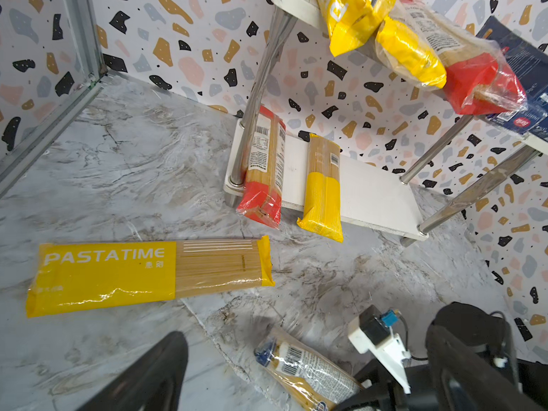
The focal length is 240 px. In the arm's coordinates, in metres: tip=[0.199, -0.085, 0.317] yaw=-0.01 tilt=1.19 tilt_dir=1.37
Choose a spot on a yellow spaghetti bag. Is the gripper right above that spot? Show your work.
Yellow spaghetti bag: at (321, 221)
Going straight down, the gripper lands at: (205, 399)
Error right in the picture ≈ 0.130 m
Error up in the picture ≈ 0.238 m
Picture right, in the arm's axes = (cos(yaw), sin(yaw)) = (cos(-0.01), sin(-0.01)) = (1.000, -0.010)
Picture up, in the arm's axes = (-sin(yaw), cos(yaw)) = (0.010, 1.000)
Move = error right × picture right + error up × picture up = 0.130 × (1.000, -0.010) + 0.238 × (0.010, 1.000) = (0.132, 0.237) m
New position = tip + move = (0.199, -0.085) + (0.132, 0.237) = (0.331, 0.152) m
Distance to move = √(0.132² + 0.237²) = 0.271 m
Lined up (within 0.02 m)? 0.271 ≥ 0.02, so no
